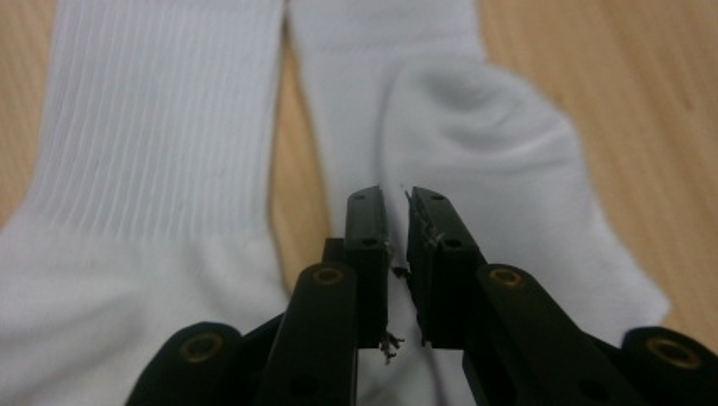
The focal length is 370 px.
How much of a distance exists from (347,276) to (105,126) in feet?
0.32

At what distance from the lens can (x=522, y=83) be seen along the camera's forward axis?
144 millimetres

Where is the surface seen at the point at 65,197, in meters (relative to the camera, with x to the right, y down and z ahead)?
(-0.091, -0.002, 0.113)

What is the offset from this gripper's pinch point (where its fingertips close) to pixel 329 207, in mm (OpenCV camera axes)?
(-19, -5, 16)

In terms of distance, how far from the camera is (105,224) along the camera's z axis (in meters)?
0.11

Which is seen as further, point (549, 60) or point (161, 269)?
point (549, 60)

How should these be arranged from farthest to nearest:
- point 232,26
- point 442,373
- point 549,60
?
point 549,60
point 232,26
point 442,373

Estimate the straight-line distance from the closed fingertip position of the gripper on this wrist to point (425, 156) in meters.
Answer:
0.03

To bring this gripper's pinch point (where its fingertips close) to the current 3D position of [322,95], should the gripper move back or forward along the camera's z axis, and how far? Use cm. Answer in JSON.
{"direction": "forward", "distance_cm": 2.0}

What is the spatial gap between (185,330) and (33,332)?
0.08 metres

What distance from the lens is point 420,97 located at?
0.14 metres

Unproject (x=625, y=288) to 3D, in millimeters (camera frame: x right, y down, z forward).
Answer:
(101, 32, 138)

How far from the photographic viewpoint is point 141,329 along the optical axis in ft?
0.36

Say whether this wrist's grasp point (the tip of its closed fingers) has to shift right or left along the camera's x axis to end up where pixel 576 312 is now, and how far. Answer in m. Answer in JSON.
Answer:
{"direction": "right", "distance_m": 0.063}

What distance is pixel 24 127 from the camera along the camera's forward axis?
0.12 m

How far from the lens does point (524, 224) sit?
135mm

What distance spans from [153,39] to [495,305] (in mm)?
131

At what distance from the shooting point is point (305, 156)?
12.9cm

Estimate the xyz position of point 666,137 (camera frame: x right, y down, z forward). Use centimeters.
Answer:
(12.9, -2.7, 15.3)

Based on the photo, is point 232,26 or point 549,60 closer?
point 232,26

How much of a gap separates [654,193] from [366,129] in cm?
12.1

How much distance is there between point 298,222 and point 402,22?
85 millimetres

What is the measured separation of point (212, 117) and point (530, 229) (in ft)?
0.39

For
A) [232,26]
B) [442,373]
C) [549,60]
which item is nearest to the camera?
[442,373]

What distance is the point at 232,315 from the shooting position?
0.381 ft

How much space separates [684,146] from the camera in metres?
0.15
